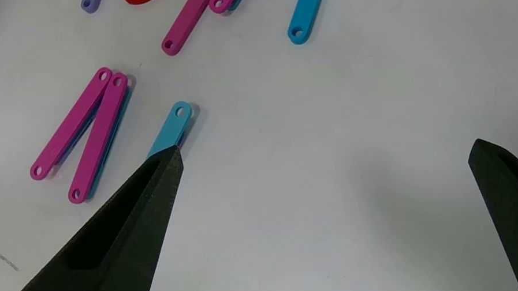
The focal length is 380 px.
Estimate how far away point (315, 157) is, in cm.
29.6
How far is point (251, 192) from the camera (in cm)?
30.5
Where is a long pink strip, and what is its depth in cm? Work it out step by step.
Pixel: (72, 125)
Edges: (35, 179), (110, 70)
Span in pixels = sqrt((110 - 35)^2 + (179 - 70)^2) = 132 px
Physical span: about 13.2 cm
Depth = focal length * physical span / span in pixels = 380 * 13.2 / 132 = 38.0 cm
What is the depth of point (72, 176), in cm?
36.3
